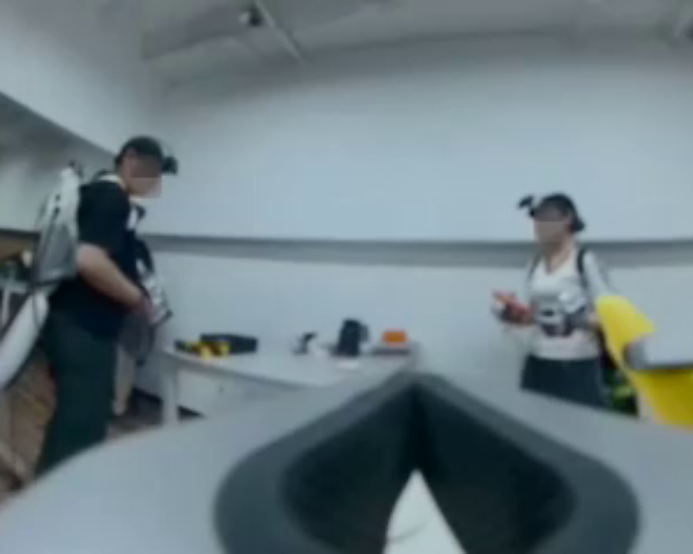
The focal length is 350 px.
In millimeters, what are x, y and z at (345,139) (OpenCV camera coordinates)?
(-31, -998, 2427)

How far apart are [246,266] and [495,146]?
6.734 ft

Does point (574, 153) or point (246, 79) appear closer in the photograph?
point (574, 153)

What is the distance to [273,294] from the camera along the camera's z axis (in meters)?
2.65

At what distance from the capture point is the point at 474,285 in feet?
6.82

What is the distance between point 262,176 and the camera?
268.0 cm

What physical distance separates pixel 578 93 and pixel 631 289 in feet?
4.48

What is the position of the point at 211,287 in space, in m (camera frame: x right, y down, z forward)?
(-1.105, 0.105, 2.888)

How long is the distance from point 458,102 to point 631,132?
1220mm

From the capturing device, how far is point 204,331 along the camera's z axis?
113.21 inches

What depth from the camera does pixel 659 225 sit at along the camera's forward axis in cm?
157.4

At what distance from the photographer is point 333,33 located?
7.711 ft

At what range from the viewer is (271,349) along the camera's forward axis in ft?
7.02

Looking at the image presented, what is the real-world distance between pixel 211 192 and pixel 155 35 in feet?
5.87

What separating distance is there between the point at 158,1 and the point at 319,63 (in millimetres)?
1579

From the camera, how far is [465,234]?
205.4cm

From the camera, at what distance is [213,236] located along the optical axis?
281.2cm

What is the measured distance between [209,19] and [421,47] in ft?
6.30

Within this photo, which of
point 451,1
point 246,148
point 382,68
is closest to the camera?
point 451,1

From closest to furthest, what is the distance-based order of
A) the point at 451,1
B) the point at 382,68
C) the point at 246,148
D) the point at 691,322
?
1. the point at 691,322
2. the point at 451,1
3. the point at 382,68
4. the point at 246,148

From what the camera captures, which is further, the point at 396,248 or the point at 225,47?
the point at 225,47

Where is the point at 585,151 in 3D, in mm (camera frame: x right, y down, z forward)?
(1505, -758, 1771)

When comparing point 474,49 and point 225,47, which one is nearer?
point 474,49
